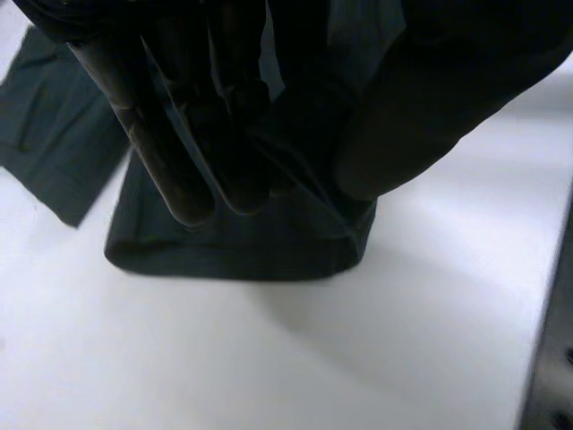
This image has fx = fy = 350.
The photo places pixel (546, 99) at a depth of twenty-two centimetres.
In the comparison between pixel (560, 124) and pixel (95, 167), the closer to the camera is pixel (560, 124).
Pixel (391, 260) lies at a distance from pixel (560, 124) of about thirteen centimetres.
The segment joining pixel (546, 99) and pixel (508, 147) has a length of four centimetres.
